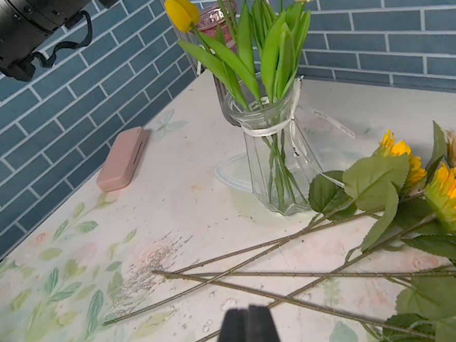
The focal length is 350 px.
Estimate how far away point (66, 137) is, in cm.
78.9
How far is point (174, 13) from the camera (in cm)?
42.4
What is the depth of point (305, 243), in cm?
47.0
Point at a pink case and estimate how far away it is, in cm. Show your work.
Position in the image: (119, 167)
Edges: (108, 191), (139, 127)
Span in the image = sqrt((139 - 108)**2 + (191 - 127)**2) = 71 px
Actual span ~ 15.3 cm
Depth = focal length * actual span / span in the image = 350 * 15.3 / 71 = 75.4 cm
